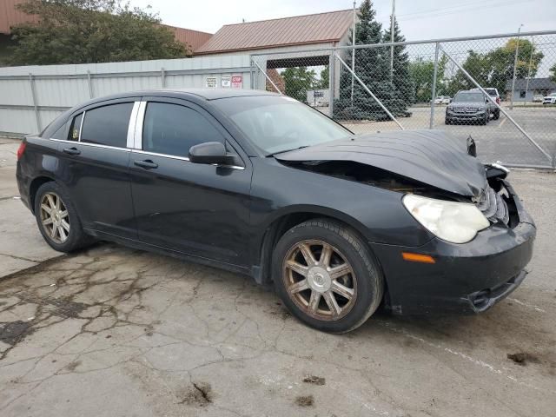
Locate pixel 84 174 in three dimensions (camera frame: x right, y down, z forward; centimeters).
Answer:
(-180, -32, 421)

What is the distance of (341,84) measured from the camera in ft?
44.7

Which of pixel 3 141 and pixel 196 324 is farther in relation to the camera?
pixel 3 141

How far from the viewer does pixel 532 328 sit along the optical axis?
312cm

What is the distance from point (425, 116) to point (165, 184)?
27.0ft

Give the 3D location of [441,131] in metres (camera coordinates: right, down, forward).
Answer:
(1.50, -0.70, 4.14)

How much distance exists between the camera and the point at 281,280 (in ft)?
10.4

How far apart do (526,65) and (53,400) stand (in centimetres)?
918

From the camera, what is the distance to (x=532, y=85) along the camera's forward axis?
878 centimetres

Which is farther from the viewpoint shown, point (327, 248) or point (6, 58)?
point (6, 58)

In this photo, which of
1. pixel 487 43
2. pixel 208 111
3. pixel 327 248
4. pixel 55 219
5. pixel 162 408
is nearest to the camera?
pixel 162 408

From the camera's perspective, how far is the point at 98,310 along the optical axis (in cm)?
348

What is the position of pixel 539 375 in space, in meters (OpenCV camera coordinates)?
(1.50, 0.96, 2.60)

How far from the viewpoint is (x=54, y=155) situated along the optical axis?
14.7 feet

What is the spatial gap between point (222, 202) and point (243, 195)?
0.20 meters

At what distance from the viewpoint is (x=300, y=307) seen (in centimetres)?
314

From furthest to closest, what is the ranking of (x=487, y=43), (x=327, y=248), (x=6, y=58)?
(x=6, y=58) > (x=487, y=43) > (x=327, y=248)

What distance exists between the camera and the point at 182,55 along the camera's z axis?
86.5 feet

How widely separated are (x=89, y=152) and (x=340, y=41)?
24.3m

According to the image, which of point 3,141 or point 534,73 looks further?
point 3,141

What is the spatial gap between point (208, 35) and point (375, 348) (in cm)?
3520

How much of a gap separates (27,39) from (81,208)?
22.2 metres

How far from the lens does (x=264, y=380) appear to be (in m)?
2.61
